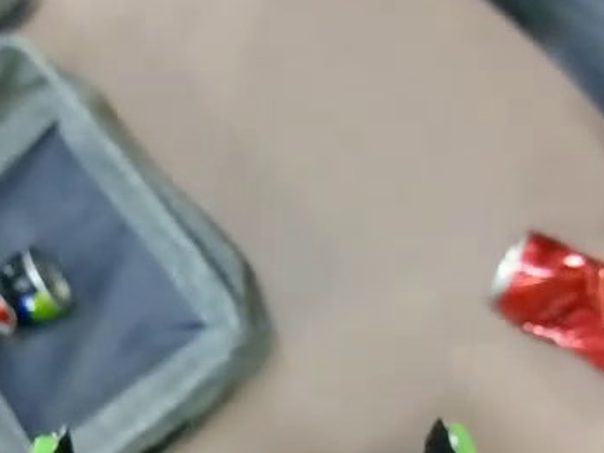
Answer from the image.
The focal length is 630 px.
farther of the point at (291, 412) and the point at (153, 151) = The point at (153, 151).
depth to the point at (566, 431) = 36.1 centimetres.
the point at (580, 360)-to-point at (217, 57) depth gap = 9.1 centimetres.
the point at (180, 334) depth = 40.3 centimetres.
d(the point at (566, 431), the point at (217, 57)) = 35.4 centimetres.
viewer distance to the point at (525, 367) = 37.5 centimetres.
